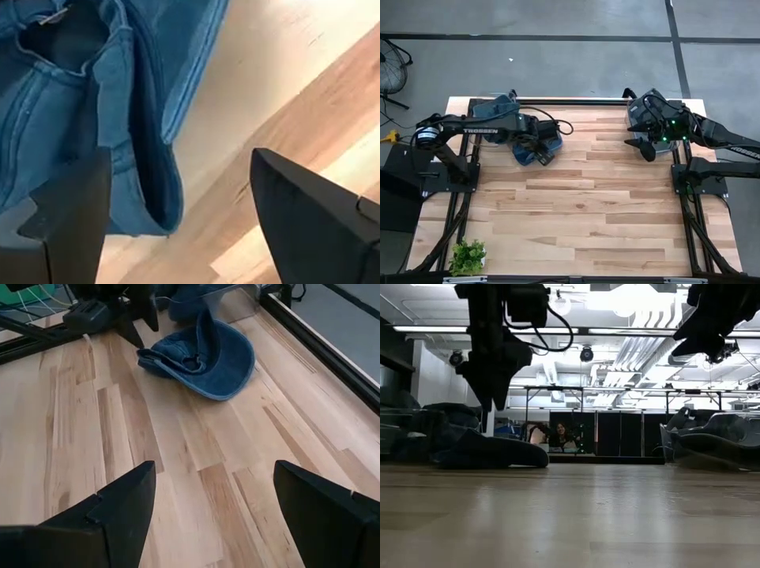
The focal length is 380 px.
the blue hat at [46, 64] left-right offset relative to the gripper (m): left: 0.063
the blue hat at [46, 64] ahead of fingertips along the gripper's pointing direction (m): 0.085
wrist image vertical delta from the gripper axis to the blue hat at [46, 64] (m): up: 0.010
